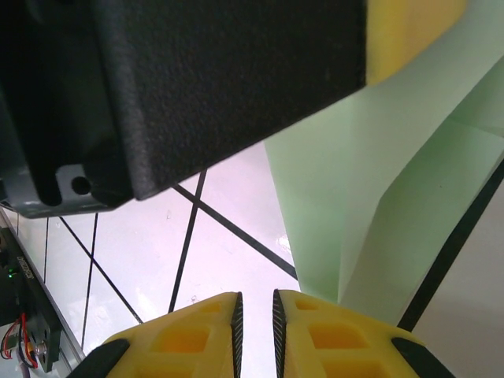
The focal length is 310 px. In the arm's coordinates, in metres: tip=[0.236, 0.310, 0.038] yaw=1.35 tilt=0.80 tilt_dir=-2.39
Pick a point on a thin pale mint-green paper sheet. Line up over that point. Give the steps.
Thin pale mint-green paper sheet: at (343, 173)
Going straight down, the gripper lands at: (305, 283)
Offset right in the image ≈ 0.015 m
Offset up in the image ≈ 0.039 m
Image right, in the arm's axes = (cos(yaw), sin(yaw)) = (cos(1.35), sin(1.35)) = (0.219, 0.976)
Image up, in the arm's axes = (-sin(yaw), cos(yaw)) = (-0.976, 0.219)
Move = offset right × image right + offset up × image up = 0.015 × (0.219, 0.976) + 0.039 × (-0.976, 0.219) = (-0.035, 0.023) m
Goal = tip + move = (0.236, 0.310) + (-0.035, 0.023) = (0.201, 0.333) m
Length of the move = √((-0.035)² + 0.023²) = 0.042 m
Lined up before moving (within 0.02 m)? 0.042 ≥ 0.02, so no
